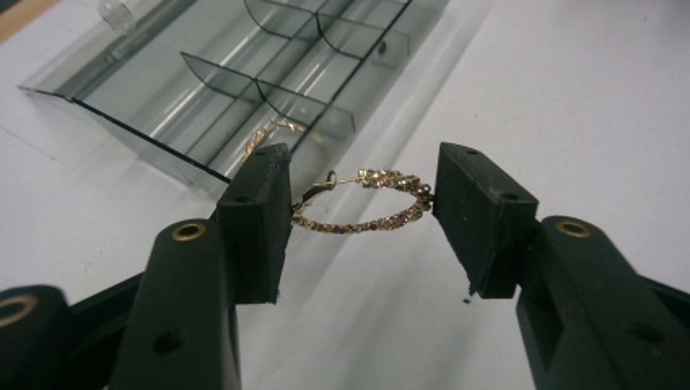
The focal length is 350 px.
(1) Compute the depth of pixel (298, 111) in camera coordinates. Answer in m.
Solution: It's roughly 0.191 m from the lens.
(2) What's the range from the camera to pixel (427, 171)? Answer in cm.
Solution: Its depth is about 17.3 cm.
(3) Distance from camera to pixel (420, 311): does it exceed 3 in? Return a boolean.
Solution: true
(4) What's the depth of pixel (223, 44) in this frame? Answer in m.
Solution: It's about 0.230 m away.
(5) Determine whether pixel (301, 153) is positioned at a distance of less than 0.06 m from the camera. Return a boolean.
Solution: false
